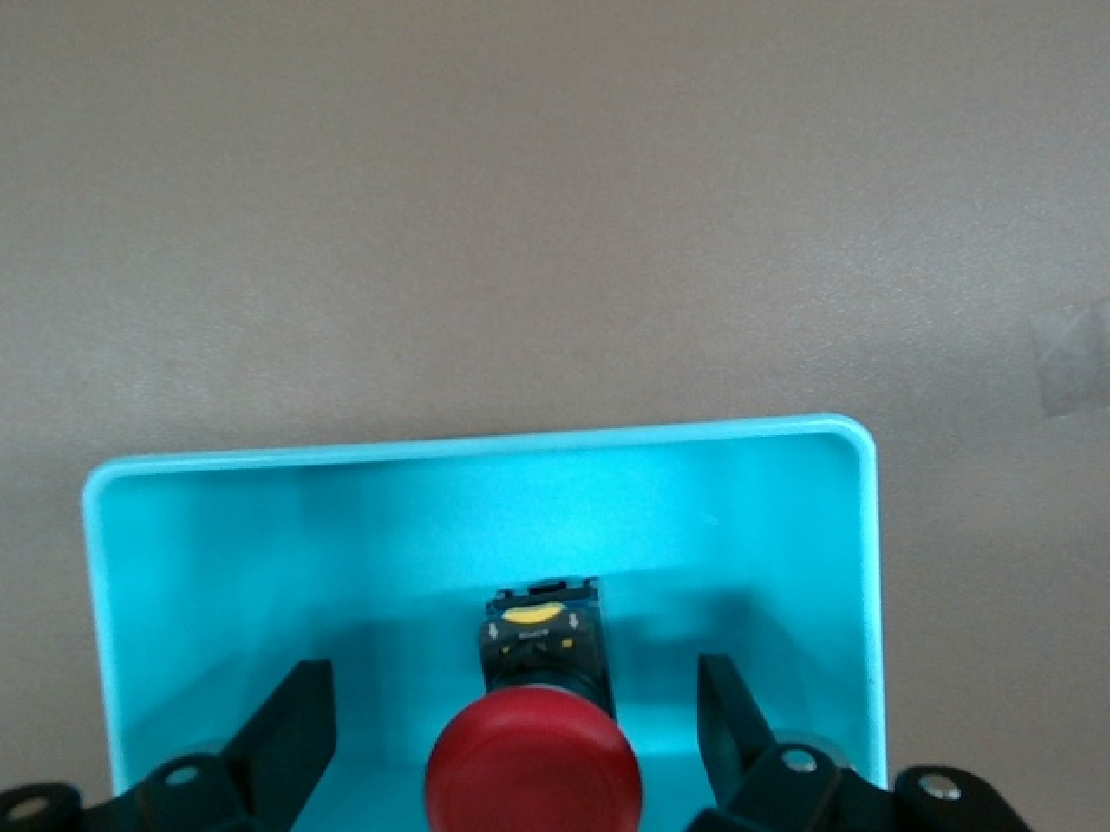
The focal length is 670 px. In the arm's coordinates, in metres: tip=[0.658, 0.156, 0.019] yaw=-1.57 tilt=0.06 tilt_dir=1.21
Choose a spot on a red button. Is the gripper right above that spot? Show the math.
Red button: pixel (535, 787)
Spot straight below the gripper: (518, 677)
Offset right in the picture ~ 0.009 m
Offset up in the picture ~ 0.004 m
Picture right, in the arm's axes = (cos(yaw), sin(yaw)) = (cos(-1.57), sin(-1.57)) = (0.001, -1.000)
Picture up, in the arm's axes = (-sin(yaw), cos(yaw)) = (1.000, 0.001)
Move = offset right * picture right + offset up * picture up = 0.009 * (0.001, -1.000) + 0.004 * (1.000, 0.001) = (0.004, -0.009) m
New position = tip + move = (0.658, 0.156) + (0.004, -0.009) = (0.662, 0.147) m
Length of the move = sqrt(0.004**2 + (-0.009)**2) = 0.010 m
Lined up (within 0.02 m)? 0.010 < 0.02, so yes
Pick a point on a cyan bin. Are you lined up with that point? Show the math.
Cyan bin: pixel (469, 520)
Spot straight below the gripper: (518, 677)
Offset right in the picture ~ -0.017 m
Offset up in the picture ~ 0.033 m
Picture right, in the arm's axes = (cos(yaw), sin(yaw)) = (cos(-1.57), sin(-1.57)) = (0.001, -1.000)
Picture up, in the arm's axes = (-sin(yaw), cos(yaw)) = (1.000, 0.001)
Move = offset right * picture right + offset up * picture up = -0.017 * (0.001, -1.000) + 0.033 * (1.000, 0.001) = (0.033, 0.017) m
New position = tip + move = (0.658, 0.156) + (0.033, 0.017) = (0.691, 0.173) m
Length of the move = sqrt(0.033**2 + 0.017**2) = 0.037 m
Lined up (within 0.02 m)? 0.037 >= 0.02, so no
